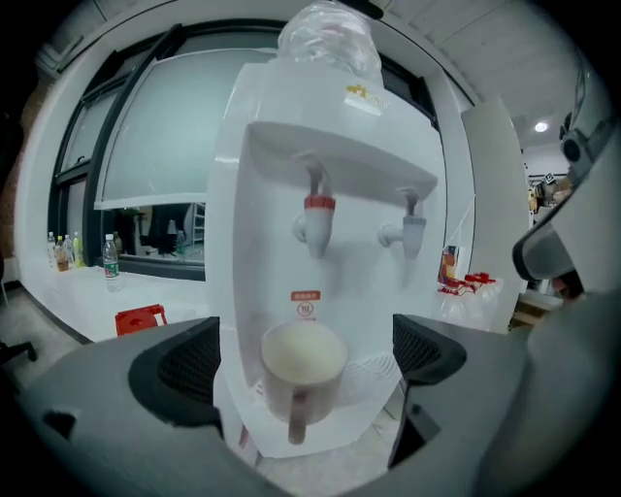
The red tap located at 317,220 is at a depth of 10.5 cm.
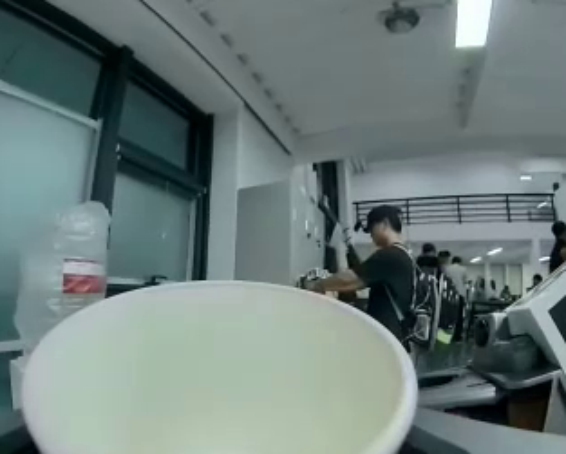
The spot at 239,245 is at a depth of 185.8 cm.
